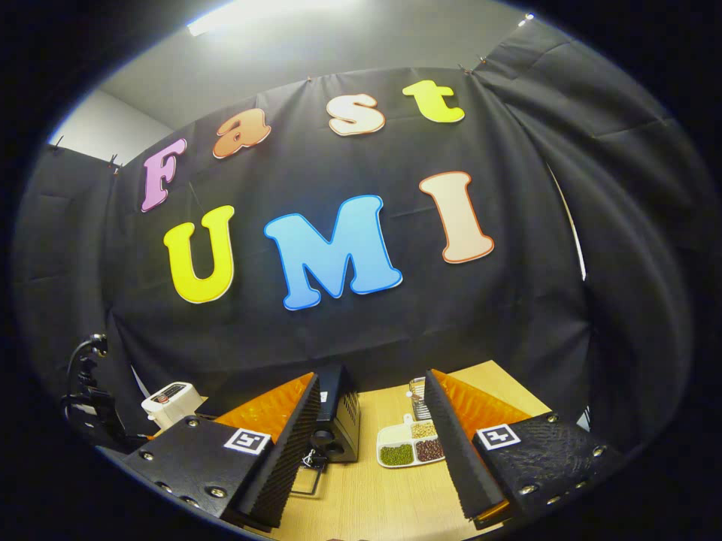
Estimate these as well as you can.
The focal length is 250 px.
(1) What distance separates the surface at [314, 146] from the camera?
1. 14.8 in 2. 8.4 in 3. 26.0 in
Solution: 3
(2) Give me the depth of the surface at [201, 176].
1. 25.4 in 2. 17.5 in
Solution: 1
(3) camera to the surface at [256, 207] distance pls
1. 25.9 in 2. 95.2 in 3. 40.0 in 4. 61.7 in
Solution: 1
